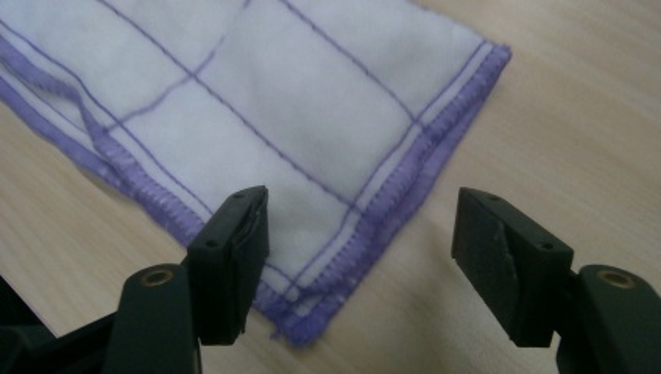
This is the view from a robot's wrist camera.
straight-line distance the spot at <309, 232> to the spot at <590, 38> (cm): 14.4
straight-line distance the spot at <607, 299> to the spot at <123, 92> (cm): 16.6
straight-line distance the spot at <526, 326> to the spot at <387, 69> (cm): 10.5
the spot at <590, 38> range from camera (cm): 14.3
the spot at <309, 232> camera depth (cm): 11.8
